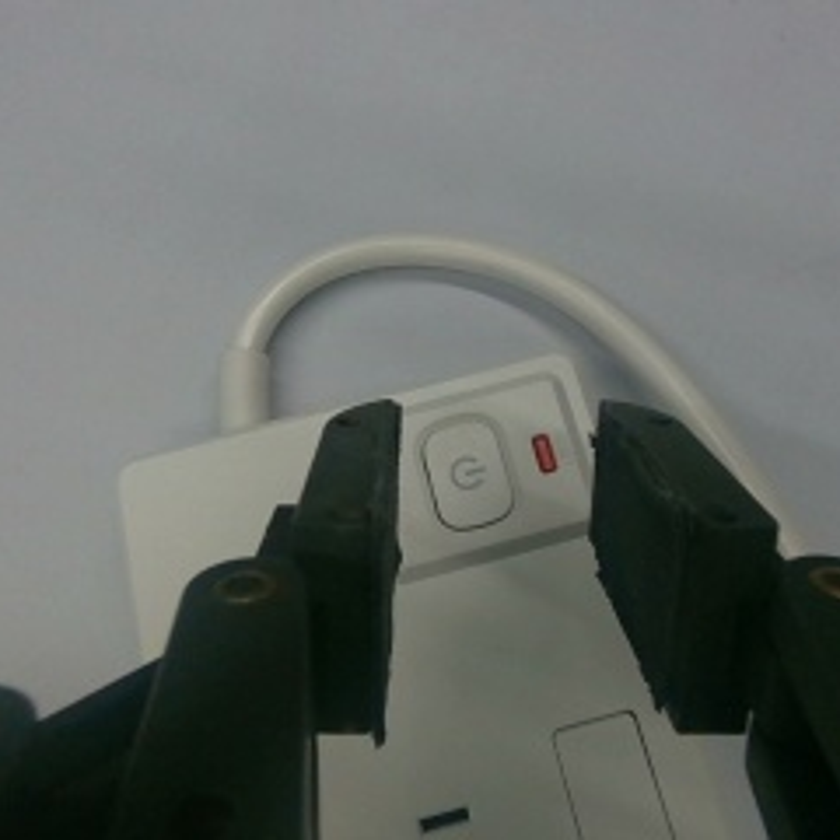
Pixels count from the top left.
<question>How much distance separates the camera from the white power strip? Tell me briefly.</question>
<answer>11.7 cm.</answer>
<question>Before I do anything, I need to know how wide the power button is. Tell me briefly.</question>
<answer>The power button: about 1.2 cm.</answer>
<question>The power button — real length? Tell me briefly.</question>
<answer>around 1.9 cm</answer>
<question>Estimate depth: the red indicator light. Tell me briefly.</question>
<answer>I'd estimate 12.7 cm.</answer>
